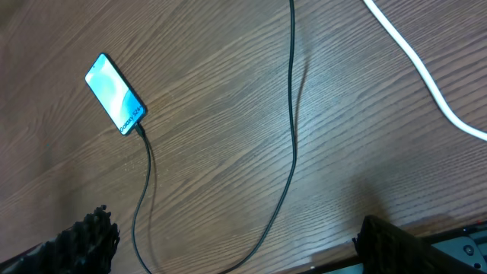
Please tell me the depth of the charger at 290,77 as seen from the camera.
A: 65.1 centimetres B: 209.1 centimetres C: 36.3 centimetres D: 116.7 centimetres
C
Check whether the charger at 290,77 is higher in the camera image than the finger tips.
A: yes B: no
A
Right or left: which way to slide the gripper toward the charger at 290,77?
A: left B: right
B
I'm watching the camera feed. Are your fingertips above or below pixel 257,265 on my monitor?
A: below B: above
B
